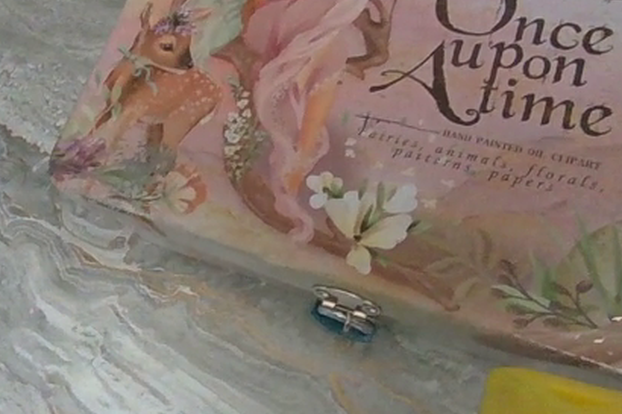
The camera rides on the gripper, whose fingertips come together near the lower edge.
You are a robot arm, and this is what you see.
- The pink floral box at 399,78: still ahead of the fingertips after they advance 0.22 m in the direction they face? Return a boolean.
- false
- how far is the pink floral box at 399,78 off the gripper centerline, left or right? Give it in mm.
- right by 59 mm
